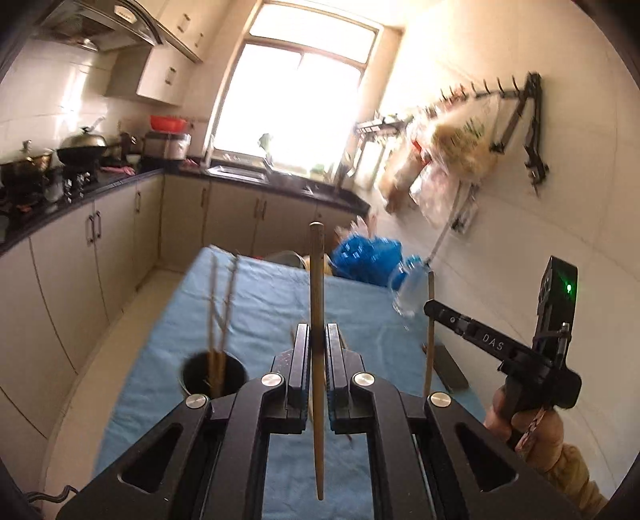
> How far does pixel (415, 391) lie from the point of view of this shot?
43.9 cm.
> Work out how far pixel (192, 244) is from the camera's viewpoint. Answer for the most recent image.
162.3 cm.
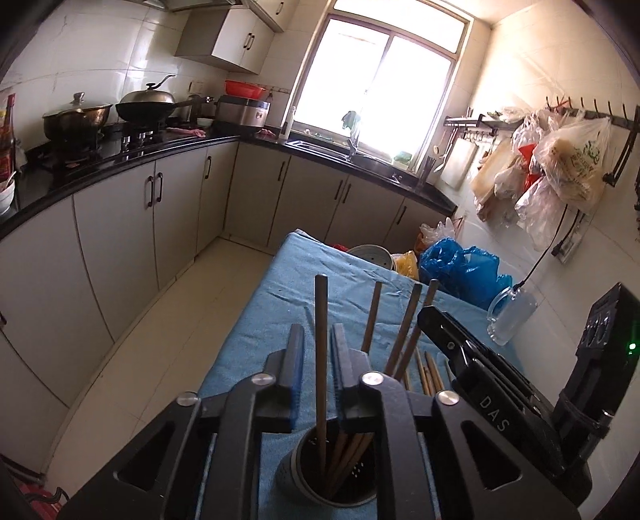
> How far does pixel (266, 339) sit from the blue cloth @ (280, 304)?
7.9 cm.
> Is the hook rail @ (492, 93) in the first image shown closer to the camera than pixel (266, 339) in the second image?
Nope.
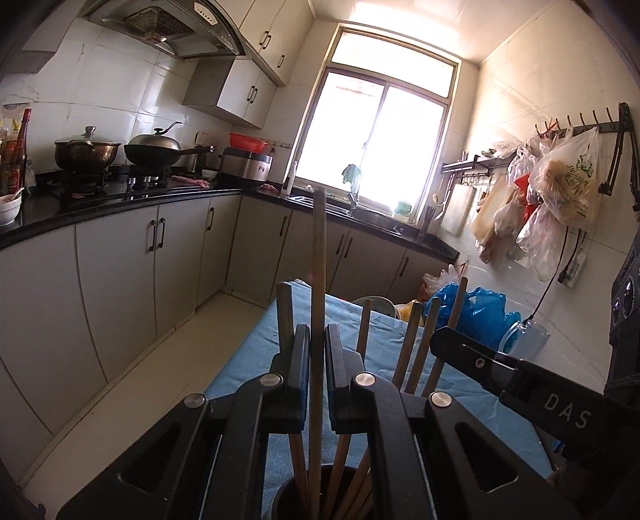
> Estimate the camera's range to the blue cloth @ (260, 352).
34.8 cm.
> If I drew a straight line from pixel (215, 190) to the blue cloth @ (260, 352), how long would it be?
109.5 cm.
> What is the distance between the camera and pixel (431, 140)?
176.0 cm.
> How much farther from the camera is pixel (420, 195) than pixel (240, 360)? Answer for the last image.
157.8 cm.
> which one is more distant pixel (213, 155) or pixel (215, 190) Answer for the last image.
Pixel (213, 155).
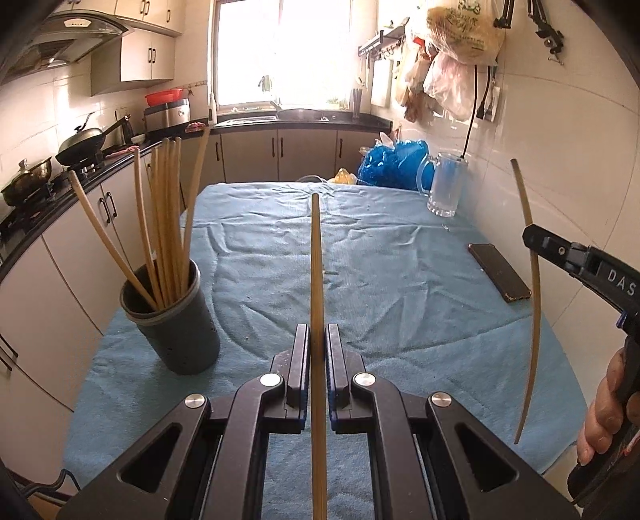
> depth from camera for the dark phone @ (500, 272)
38.0 cm.
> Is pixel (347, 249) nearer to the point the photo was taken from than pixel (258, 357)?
Nope.
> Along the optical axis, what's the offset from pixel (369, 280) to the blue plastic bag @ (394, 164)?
44.3 cm.
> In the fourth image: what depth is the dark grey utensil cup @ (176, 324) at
17.6 cm.
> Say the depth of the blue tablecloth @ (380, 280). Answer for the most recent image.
36.2 cm.
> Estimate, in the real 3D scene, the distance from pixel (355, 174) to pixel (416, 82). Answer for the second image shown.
113.5 cm.
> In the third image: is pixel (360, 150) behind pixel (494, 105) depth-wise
Yep.
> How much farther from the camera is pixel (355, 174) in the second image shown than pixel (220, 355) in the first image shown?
112.6 cm.
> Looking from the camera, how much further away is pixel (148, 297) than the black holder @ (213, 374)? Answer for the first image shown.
109.2 cm.
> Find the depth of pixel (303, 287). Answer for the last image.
34.0 cm.
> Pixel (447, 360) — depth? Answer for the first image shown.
54.5 cm.
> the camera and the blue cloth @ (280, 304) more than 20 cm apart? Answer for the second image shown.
Yep.
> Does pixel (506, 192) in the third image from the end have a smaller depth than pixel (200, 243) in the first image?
Yep.
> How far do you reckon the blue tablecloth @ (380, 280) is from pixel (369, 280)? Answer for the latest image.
1.9 cm.
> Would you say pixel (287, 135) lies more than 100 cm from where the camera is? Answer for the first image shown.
Yep.
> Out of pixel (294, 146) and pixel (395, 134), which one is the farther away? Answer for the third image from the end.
Pixel (395, 134).
